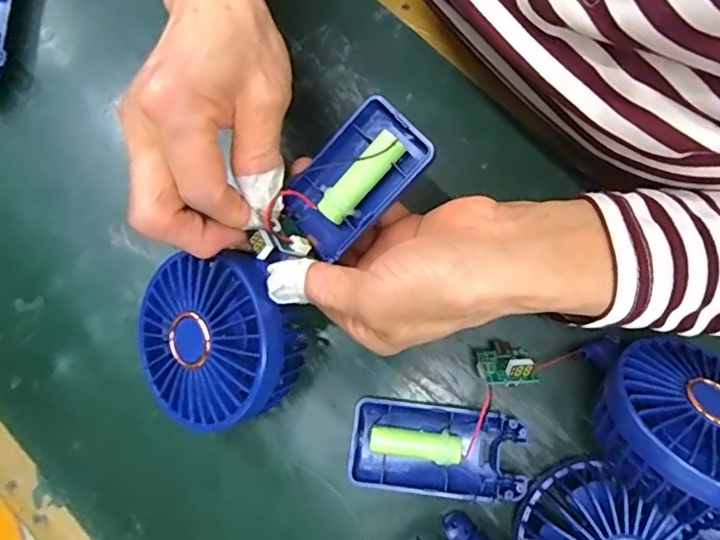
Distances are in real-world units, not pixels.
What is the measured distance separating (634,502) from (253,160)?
23.3 centimetres

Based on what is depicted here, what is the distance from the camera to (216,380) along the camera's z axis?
0.253 metres

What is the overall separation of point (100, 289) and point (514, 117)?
273 millimetres

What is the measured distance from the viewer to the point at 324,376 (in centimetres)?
30.9

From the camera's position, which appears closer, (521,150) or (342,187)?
(342,187)

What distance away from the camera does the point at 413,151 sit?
24.2 centimetres

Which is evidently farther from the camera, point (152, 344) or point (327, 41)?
point (327, 41)

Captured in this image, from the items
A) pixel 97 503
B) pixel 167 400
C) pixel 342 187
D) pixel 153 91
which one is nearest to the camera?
pixel 153 91

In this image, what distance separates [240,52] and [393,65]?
0.144m

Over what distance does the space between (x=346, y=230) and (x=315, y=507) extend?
0.508ft

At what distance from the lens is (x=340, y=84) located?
0.334 m

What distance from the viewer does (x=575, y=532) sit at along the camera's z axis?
252 mm

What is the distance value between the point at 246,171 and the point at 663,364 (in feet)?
0.718

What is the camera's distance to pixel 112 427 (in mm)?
308

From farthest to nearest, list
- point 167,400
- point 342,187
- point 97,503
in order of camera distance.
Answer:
point 97,503
point 167,400
point 342,187

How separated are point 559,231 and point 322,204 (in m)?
0.106

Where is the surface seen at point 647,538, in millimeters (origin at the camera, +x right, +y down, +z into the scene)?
(134, 124, 242)

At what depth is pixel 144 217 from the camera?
21.8cm

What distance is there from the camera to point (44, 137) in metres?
0.348

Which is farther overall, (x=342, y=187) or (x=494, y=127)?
(x=494, y=127)

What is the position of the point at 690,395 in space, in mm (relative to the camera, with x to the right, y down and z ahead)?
(154, 58, 240)

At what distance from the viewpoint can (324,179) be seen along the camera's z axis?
0.844ft

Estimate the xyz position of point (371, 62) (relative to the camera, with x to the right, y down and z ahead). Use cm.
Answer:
(0.8, -13.3, 33.6)
